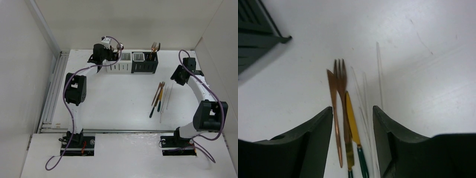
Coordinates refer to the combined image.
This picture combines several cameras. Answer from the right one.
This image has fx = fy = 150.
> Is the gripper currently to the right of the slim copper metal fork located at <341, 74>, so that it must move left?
yes
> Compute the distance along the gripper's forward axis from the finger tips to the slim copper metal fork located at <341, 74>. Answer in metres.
Looks like 0.111 metres.
